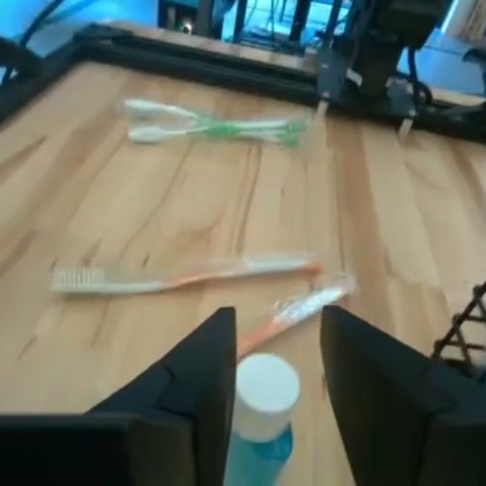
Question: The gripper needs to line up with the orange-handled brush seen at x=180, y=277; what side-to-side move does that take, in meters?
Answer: Left by 0.053 m

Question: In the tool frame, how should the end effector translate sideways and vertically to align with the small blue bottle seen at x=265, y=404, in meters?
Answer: Left by 0.003 m / down by 0.039 m

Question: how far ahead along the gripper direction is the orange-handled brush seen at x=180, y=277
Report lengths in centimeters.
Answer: ~17.4 cm

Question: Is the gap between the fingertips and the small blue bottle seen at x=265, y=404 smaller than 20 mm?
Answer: No

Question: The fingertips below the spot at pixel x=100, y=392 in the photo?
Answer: No

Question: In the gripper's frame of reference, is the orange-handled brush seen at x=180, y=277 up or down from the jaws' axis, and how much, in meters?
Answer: Down by 0.065 m

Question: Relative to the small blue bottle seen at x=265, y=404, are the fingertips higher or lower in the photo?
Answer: Higher

